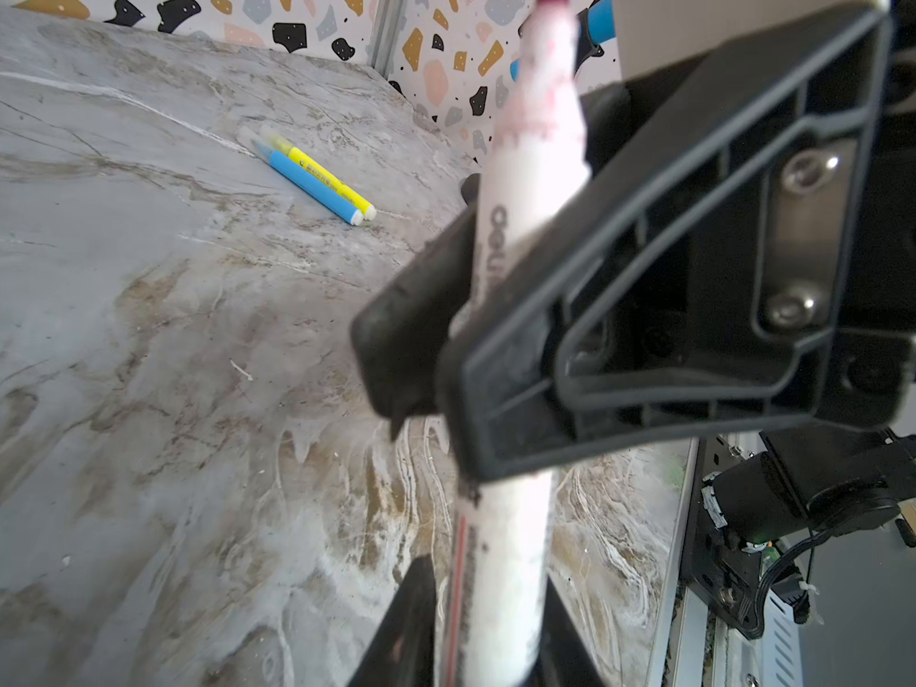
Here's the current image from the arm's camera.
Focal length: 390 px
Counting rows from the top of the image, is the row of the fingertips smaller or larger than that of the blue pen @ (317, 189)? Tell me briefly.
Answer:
The row number is larger for the fingertips.
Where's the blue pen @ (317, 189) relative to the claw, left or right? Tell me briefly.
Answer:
Confirmed: left.
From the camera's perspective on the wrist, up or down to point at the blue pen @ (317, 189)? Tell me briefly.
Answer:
Camera frame says up.
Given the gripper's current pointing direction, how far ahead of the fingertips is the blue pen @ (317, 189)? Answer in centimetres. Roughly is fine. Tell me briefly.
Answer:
That'd be 33 centimeters.
